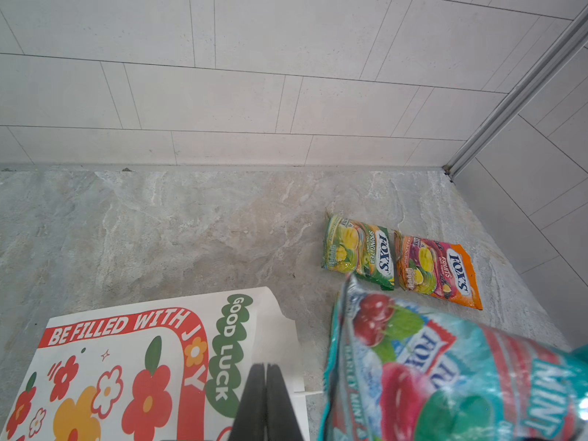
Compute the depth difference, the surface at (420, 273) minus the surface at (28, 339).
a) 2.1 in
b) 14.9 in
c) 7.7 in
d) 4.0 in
c
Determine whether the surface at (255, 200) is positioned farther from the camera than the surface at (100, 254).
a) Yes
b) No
a
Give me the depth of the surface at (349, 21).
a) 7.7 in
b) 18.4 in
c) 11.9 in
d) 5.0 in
b
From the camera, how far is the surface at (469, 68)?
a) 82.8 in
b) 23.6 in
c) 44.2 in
b
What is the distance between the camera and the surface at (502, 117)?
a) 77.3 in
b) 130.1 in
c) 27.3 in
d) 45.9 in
c
